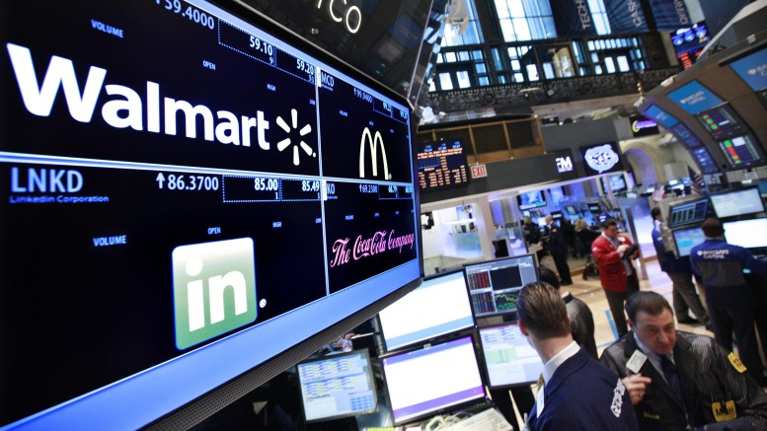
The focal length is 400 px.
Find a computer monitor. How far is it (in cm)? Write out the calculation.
Position in the image: (432, 380)
Opposite edges: (389, 395), (478, 364)
Size in the image = sqrt((478 - 389)**2 + (395 - 364)**2) = 94 px
Real size ~ 45.0 cm
Depth = focal length * real size / size in the image = 400 * 45.0 / 94 = 191.5 cm
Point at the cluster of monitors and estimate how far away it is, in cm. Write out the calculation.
Position in the image: (431, 349)
Opposite edges: (305, 410), (536, 280)
Size in the image = sqrt((536 - 305)**2 + (410 - 280)**2) = 265 px
Real size ~ 130.9 cm
Depth = focal length * real size / size in the image = 400 * 130.9 / 265 = 197.6 cm
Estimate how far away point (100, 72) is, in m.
0.748
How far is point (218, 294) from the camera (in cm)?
88.1
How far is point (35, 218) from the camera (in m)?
0.655
